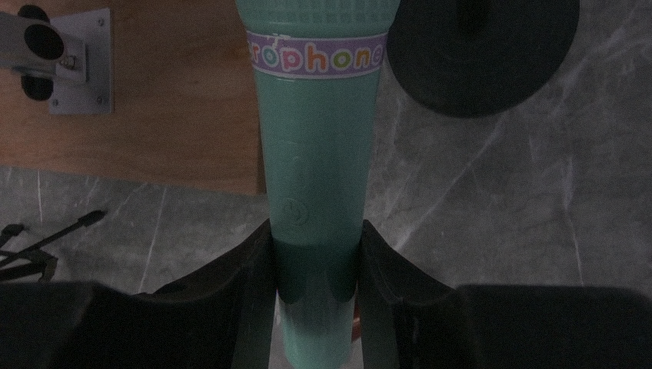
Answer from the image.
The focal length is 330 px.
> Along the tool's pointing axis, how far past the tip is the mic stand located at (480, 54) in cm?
10 cm
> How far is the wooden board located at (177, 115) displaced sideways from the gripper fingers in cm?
13 cm to the left
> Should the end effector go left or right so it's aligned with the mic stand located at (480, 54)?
right
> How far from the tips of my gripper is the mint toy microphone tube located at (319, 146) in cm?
7 cm
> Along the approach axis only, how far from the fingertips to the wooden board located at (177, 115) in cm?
15 cm
